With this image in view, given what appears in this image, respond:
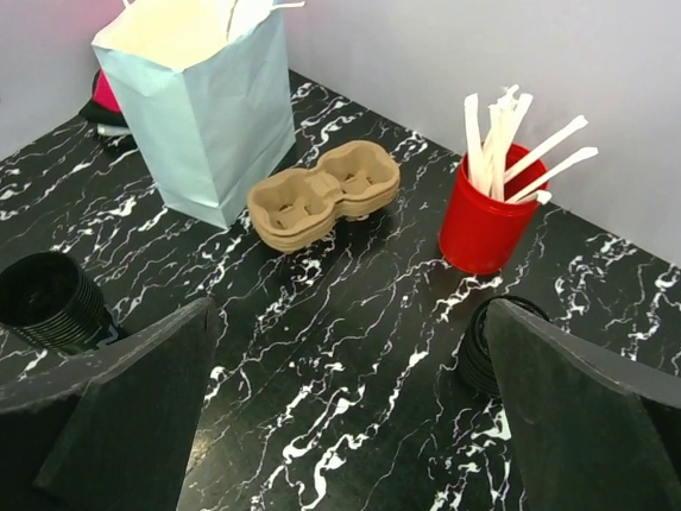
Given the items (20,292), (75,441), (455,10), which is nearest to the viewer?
(75,441)

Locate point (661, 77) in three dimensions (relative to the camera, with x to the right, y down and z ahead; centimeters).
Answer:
(36.1, -20.0, 50.3)

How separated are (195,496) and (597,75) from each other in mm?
667

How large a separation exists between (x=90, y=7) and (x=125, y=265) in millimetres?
490

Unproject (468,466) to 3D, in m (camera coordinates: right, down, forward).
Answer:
(0.143, 0.235, 0.514)

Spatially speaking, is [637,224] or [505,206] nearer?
[505,206]

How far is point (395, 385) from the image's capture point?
0.564m

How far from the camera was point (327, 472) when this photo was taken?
0.513m

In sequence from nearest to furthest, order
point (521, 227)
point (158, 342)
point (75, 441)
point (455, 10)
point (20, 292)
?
point (75, 441) → point (158, 342) → point (20, 292) → point (521, 227) → point (455, 10)

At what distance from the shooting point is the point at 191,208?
681mm

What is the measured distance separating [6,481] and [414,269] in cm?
61.0

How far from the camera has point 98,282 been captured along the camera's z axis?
2.107 feet

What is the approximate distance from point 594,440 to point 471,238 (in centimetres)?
53.2

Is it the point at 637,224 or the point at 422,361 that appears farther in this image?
the point at 637,224

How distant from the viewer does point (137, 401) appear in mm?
96

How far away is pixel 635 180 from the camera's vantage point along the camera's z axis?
0.608 m

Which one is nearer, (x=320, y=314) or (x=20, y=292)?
(x=20, y=292)

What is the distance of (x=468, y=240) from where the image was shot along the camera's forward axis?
603 millimetres

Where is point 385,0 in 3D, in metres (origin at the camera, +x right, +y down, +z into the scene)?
(0.065, -0.367, 0.658)

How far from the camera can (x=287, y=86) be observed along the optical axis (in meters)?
0.680

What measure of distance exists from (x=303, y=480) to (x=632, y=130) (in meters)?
0.574

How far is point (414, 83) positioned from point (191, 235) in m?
0.417

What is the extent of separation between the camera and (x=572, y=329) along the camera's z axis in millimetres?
603
